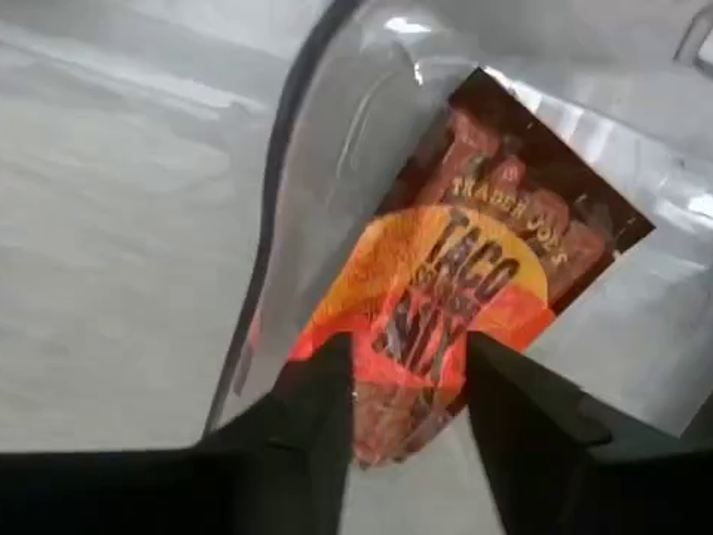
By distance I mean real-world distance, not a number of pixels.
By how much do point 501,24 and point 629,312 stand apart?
118mm

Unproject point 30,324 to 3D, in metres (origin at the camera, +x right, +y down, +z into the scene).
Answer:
(-0.127, 0.022, 0.190)

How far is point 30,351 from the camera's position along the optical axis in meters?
0.196

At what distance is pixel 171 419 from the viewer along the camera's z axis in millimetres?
210

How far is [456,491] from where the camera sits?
0.741ft

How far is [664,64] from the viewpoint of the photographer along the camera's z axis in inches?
5.89

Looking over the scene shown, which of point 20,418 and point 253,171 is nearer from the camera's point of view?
point 253,171

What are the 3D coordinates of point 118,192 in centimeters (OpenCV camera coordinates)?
(-8.2, -2.6, 16.8)

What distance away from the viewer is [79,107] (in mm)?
157

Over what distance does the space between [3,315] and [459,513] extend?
217 millimetres

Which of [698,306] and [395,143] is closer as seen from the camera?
[395,143]

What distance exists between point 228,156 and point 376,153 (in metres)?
0.050

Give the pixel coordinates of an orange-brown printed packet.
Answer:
(456, 297)

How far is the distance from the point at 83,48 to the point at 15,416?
15.8 centimetres

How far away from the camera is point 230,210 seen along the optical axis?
0.170 metres

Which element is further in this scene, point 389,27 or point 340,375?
point 389,27

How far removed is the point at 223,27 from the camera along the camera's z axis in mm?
147

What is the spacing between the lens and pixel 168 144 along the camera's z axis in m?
0.161
